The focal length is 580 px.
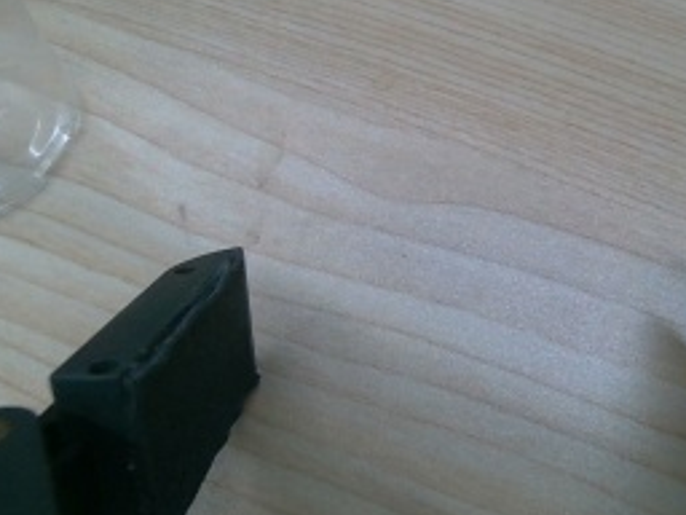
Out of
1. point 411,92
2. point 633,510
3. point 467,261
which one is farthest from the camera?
point 411,92

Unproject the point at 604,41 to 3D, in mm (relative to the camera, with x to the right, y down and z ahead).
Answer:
(64, -53, 134)

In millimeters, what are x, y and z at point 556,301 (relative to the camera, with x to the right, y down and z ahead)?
(40, 8, 106)

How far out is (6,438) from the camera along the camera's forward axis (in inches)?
2.35

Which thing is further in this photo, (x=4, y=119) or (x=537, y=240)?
(x=4, y=119)

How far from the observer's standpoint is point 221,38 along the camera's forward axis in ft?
0.485

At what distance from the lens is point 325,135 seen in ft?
0.428

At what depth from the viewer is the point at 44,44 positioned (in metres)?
0.154

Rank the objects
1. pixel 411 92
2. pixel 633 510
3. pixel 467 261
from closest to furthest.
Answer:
pixel 633 510
pixel 467 261
pixel 411 92

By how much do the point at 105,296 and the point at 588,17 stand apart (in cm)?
12.8

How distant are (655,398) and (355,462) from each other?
0.053 m

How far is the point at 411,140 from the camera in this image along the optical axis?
127 mm

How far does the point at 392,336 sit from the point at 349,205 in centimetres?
3.0

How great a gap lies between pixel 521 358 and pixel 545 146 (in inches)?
1.91

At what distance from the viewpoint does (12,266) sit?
124 millimetres

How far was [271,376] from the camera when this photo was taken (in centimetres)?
10.7

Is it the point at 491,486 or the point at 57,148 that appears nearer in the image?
the point at 491,486

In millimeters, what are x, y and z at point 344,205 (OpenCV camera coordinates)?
(1, -11, 122)

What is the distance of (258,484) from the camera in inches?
3.91

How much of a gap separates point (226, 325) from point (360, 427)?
0.109ft

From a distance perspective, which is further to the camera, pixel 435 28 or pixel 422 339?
pixel 435 28

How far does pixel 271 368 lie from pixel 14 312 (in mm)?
51

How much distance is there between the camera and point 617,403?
0.097m
